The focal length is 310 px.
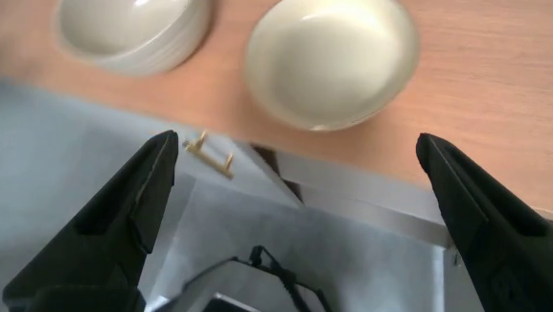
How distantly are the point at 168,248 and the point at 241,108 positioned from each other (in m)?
0.959

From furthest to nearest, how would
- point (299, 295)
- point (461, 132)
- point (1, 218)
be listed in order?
point (299, 295)
point (1, 218)
point (461, 132)

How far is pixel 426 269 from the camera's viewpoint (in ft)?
2.924

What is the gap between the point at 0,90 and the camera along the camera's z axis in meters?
0.513

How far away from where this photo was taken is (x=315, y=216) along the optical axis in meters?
1.012

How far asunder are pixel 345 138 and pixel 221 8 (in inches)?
8.22

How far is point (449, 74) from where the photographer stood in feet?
0.868

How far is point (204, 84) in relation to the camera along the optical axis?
312 mm

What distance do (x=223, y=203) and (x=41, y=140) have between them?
605 millimetres

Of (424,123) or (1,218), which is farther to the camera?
(1,218)

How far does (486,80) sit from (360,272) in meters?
0.794

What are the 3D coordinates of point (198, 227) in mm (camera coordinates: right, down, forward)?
(-270, 247, 1110)

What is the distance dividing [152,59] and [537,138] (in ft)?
1.028

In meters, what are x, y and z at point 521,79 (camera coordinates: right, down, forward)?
(0.198, -0.062, 0.251)

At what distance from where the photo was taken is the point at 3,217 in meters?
0.573

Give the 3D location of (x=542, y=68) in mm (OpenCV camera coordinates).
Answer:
(215, -70, 251)

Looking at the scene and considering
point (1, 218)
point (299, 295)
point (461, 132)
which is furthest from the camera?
point (299, 295)

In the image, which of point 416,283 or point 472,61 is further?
point 416,283

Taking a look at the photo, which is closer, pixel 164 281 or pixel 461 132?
pixel 461 132

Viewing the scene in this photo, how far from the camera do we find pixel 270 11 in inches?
11.65

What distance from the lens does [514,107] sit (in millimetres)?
244

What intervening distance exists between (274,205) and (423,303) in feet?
1.668

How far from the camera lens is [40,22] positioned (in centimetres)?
40.6
